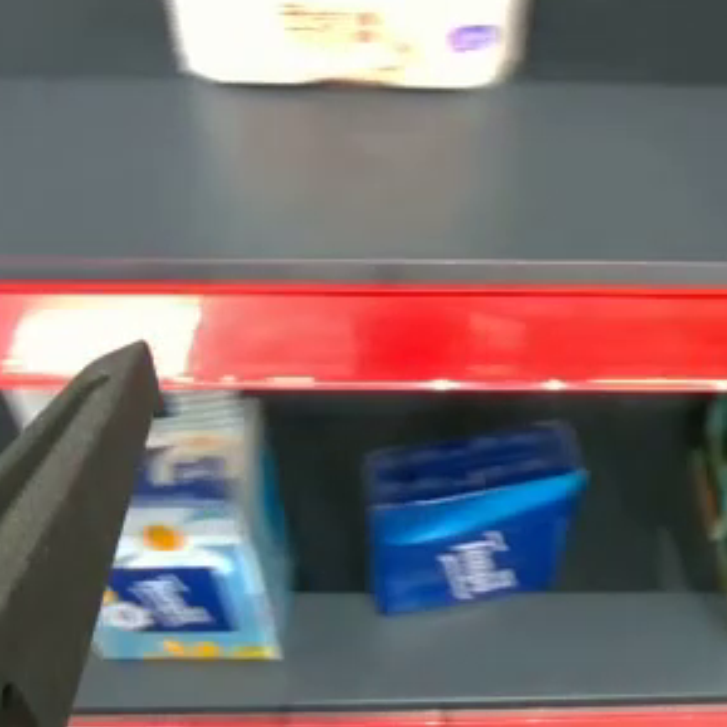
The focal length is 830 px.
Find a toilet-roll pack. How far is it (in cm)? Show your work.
Position in the image: (343, 8)
Edges: (169, 18), (524, 18)
Apparent size = 524 - 169 = 355 px
Real size ≈ 16.4 cm
Distance from the camera = focal length * real size / apparent size = 830 * 16.4 / 355 = 38.3 cm
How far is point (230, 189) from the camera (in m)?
0.337
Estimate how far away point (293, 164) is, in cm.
34.9
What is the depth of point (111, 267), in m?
0.305
